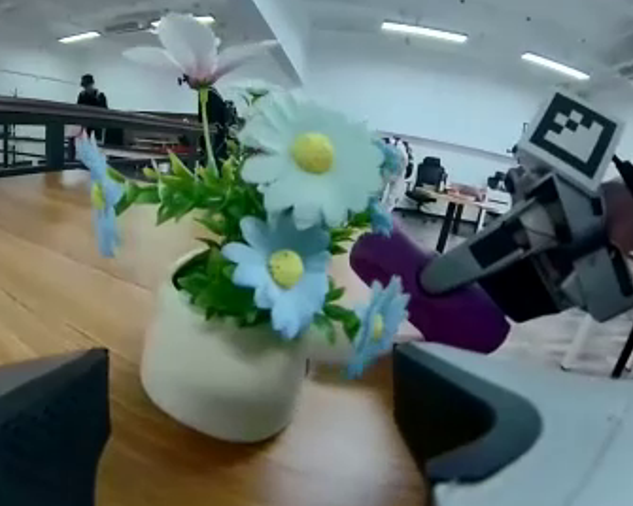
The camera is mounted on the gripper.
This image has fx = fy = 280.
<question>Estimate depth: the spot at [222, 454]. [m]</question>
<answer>0.135 m</answer>
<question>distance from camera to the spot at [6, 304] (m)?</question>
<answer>0.155 m</answer>
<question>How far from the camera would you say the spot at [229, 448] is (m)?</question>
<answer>0.140 m</answer>
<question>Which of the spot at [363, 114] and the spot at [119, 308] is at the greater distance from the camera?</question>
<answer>the spot at [363, 114]</answer>
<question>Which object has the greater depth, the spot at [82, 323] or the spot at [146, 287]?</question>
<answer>the spot at [146, 287]</answer>
